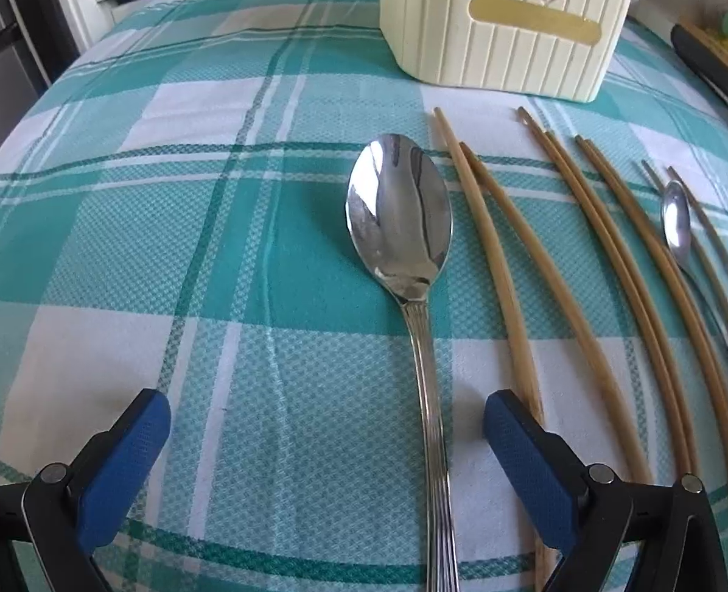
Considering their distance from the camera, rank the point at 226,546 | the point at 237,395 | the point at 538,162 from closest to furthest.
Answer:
the point at 226,546 < the point at 237,395 < the point at 538,162

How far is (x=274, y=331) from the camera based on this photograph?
126mm

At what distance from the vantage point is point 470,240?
0.490 ft

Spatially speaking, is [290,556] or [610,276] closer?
[290,556]

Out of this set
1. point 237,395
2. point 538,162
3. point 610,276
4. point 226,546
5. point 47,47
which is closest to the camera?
point 226,546

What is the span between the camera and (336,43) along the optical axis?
0.236 m

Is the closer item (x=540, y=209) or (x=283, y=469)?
(x=283, y=469)

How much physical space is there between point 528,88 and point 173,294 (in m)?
0.244

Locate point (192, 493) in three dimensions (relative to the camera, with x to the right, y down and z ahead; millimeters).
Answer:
(-52, 62, 97)

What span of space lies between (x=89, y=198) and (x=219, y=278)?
0.333 ft

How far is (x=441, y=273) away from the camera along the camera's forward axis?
14.1 cm

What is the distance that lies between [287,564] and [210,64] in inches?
11.77

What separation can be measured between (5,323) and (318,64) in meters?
0.244

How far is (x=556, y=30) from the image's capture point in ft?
0.548

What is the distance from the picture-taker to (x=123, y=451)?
2.94 inches

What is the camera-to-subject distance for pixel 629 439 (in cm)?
10.6

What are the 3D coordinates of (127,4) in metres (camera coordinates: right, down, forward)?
(-0.417, -0.540, 0.428)

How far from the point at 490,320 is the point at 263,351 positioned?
8.1cm

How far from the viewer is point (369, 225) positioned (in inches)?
5.34

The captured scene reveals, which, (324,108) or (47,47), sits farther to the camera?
(47,47)

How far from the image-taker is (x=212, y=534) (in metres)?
0.091

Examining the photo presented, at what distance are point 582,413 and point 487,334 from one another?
47 millimetres

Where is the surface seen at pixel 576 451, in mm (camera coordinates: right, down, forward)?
(75, 54, 108)
